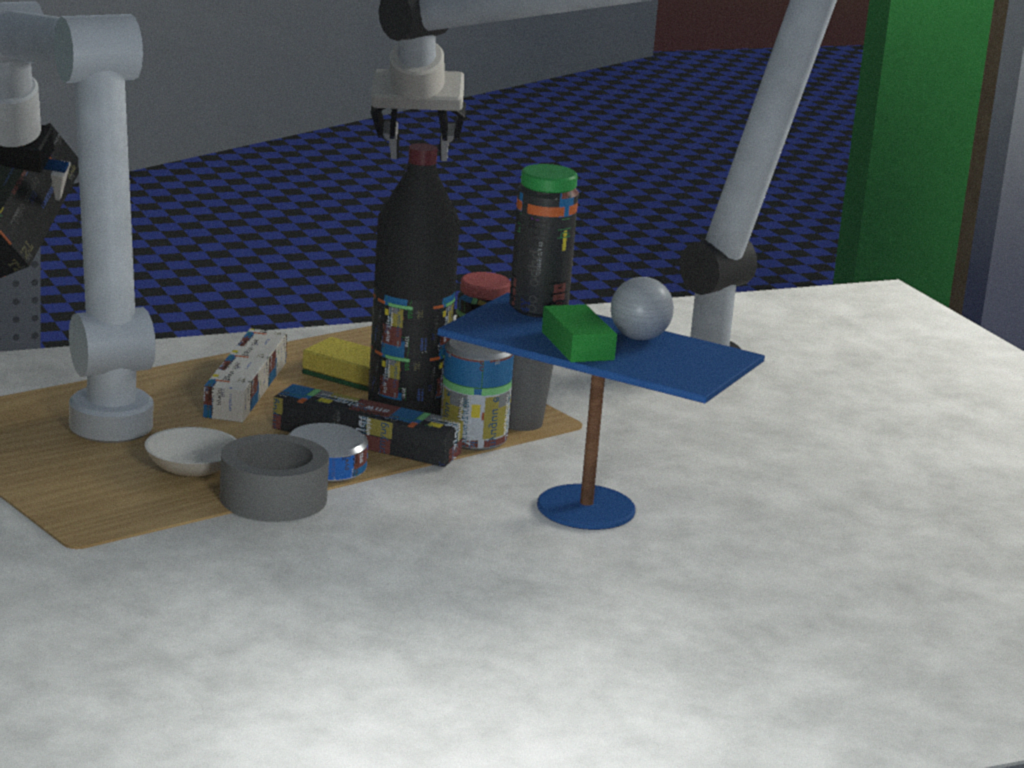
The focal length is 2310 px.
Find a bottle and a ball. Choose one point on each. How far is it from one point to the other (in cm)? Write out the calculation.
Bottle: at (413, 287), depth ~ 244.3 cm
Ball: at (642, 308), depth ~ 226.8 cm
Gap in the image plane ~ 23.4 cm
Depth gap = 244.3 - 226.8 = 17.5 cm
Distance = sqrt(gap in the image plane**2 + depth gap**2) = sqrt(23.4**2 + 17.5**2) = 29.2 cm
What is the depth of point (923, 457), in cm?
256.0
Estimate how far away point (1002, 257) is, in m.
3.775
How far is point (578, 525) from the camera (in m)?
2.312
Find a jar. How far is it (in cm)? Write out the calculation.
Position in the image: (543, 238)
Edge pixels: (537, 316), (550, 164)
Size in pixels = sqrt((550 - 537)**2 + (316 - 164)**2) = 153 px
Physical size ~ 15.4 cm
Depth = focal length * physical size / size in pixels = 2310 * 15.4 / 153 = 232.5 cm
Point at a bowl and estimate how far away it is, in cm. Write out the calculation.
Position in the image: (188, 450)
Edge pixels: (147, 452), (220, 452)
Size in pixels = 220 - 147 = 73 px
Physical size ~ 7.7 cm
Depth = focal length * physical size / size in pixels = 2310 * 7.7 / 73 = 243.7 cm
